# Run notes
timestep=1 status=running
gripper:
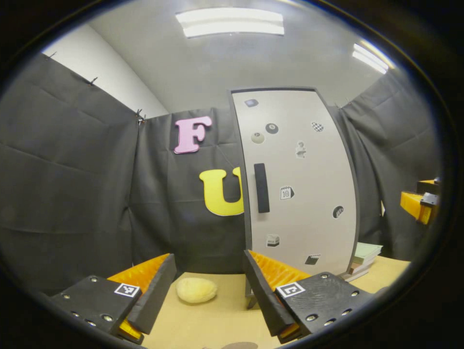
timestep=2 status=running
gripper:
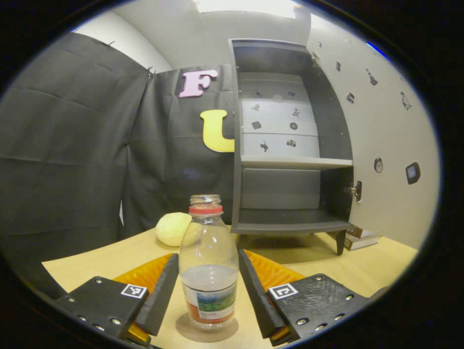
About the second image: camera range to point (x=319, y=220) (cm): 43.6
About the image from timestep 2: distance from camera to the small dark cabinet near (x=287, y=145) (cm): 67.0
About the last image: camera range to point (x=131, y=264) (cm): 30.3
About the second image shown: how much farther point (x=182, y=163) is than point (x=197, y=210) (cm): 74.8
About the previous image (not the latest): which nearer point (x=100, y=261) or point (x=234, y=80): point (x=100, y=261)
